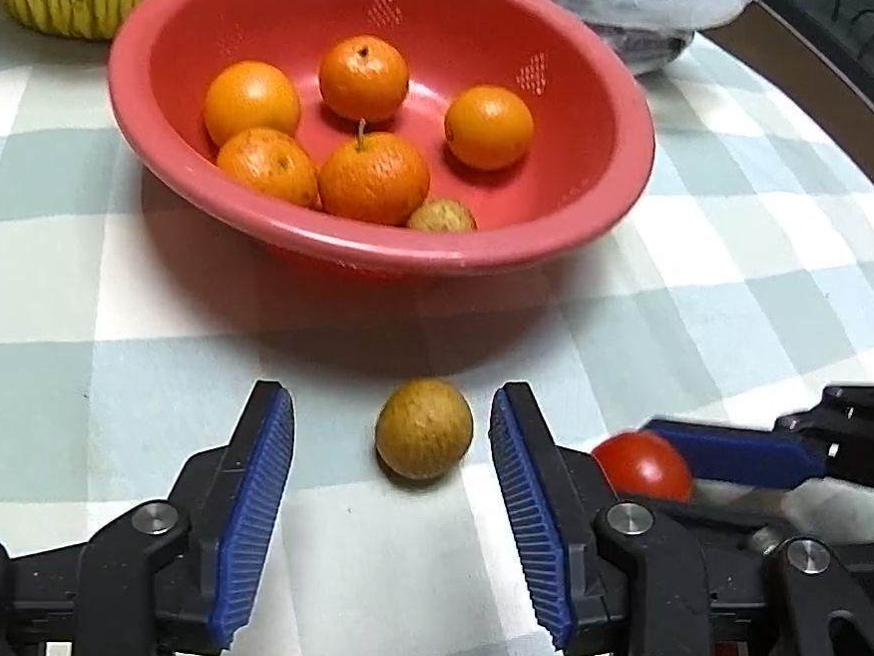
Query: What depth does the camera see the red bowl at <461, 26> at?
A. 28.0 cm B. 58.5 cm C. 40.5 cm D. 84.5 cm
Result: A.
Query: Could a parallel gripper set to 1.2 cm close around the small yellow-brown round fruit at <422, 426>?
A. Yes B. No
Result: B.
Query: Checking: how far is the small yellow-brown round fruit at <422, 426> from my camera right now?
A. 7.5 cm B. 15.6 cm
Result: B.
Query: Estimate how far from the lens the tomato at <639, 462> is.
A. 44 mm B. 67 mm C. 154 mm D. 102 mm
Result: C.
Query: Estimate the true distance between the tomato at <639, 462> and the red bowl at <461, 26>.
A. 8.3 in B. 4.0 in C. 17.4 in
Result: A.
